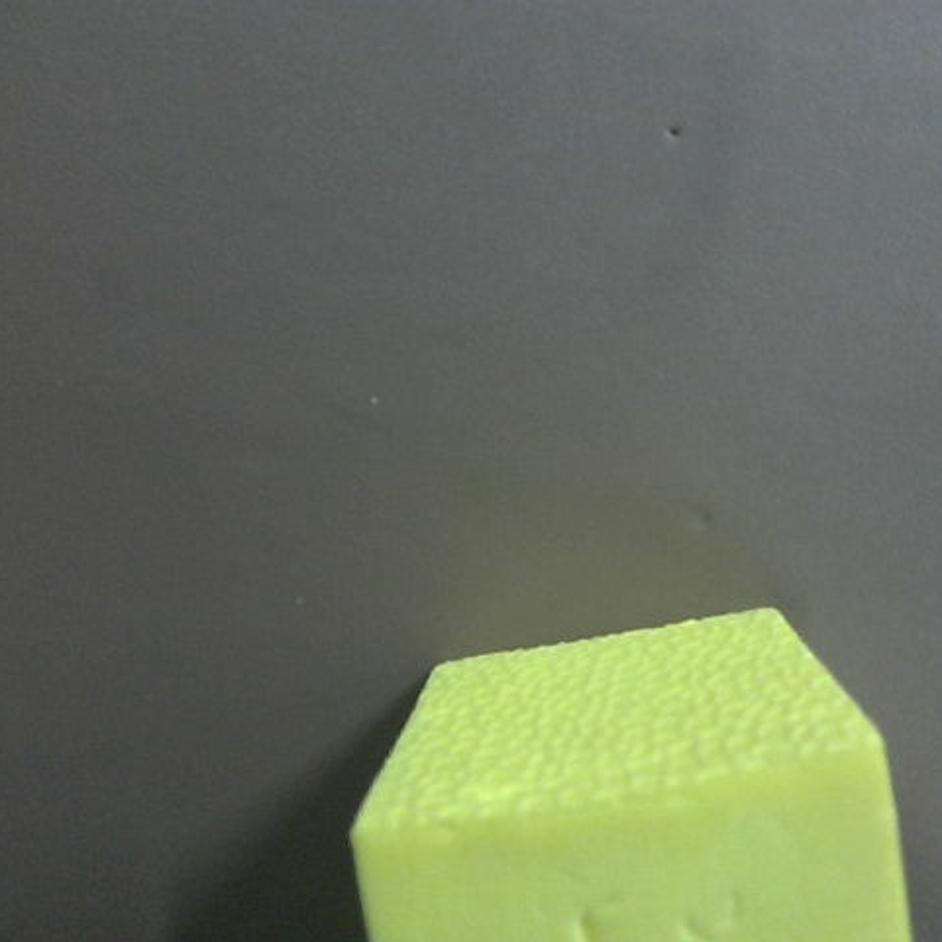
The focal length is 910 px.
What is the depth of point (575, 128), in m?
0.152
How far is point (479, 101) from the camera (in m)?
0.151
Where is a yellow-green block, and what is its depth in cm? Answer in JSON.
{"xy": [678, 784], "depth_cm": 10.2}
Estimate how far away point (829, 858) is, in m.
0.101
